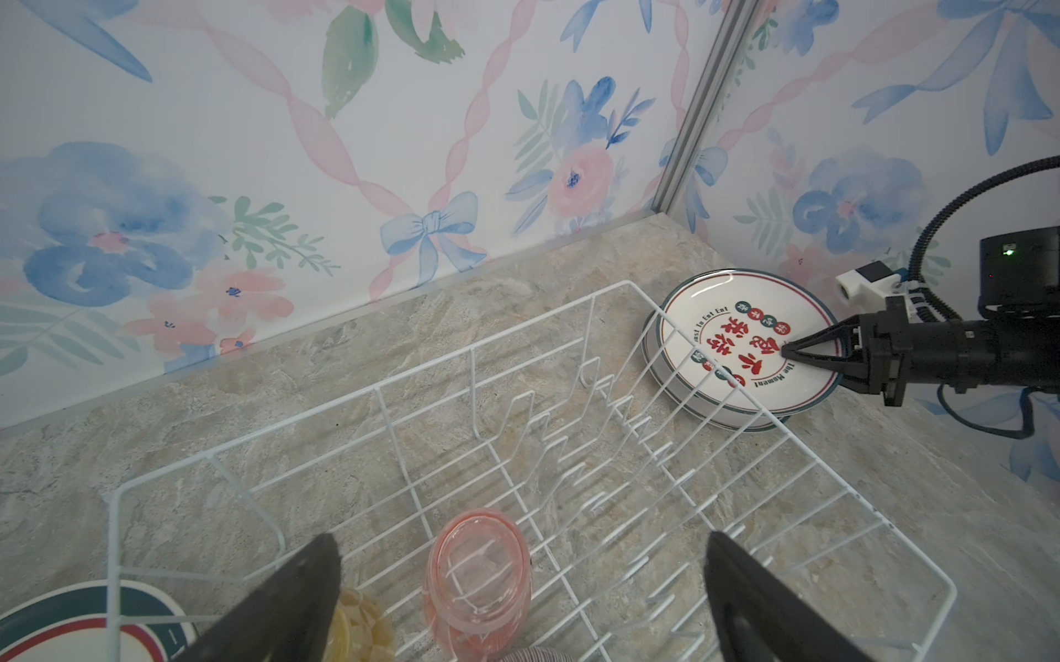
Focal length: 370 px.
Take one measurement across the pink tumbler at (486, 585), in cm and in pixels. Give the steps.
True span ≈ 6.2 cm
Endpoints: (424, 585), (530, 585)
Span in pixels = 530 - 424 = 106 px
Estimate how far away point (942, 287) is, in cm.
49.4
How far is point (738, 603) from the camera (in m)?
0.079
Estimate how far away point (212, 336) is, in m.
0.425
